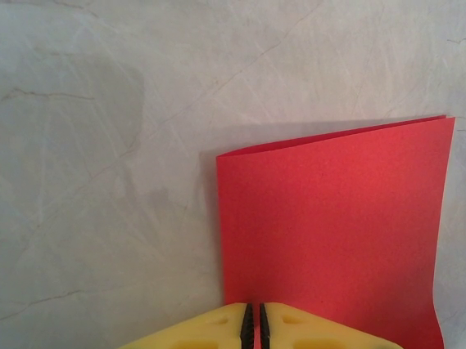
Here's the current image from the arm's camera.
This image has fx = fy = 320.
Centering the tool tip on the red paper at (331, 216) calls for a sideways translation of 0.023 metres to the right.
The gap from the gripper tips to the marble at (121, 94) is around 0.068 metres.
Judging by the wrist camera, the tool tip reaches alignment with the red paper at (331, 216) by moving up.
